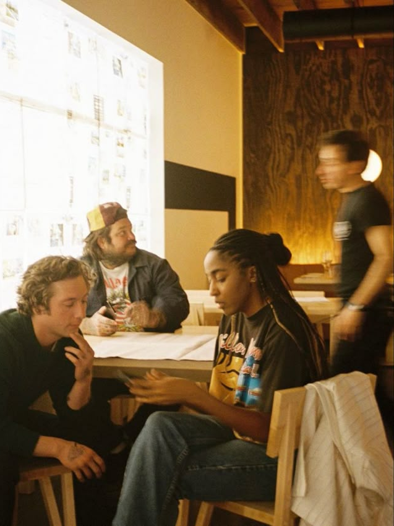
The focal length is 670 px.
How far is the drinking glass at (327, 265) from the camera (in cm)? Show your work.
Opposite edges: (327, 251), (327, 276)
Actual size ≈ 18.5 cm
Apparent size = 276 - 251 = 25 px
Distance from the camera = focal length · actual size / apparent size = 670 · 18.5 / 25 = 495.8 cm
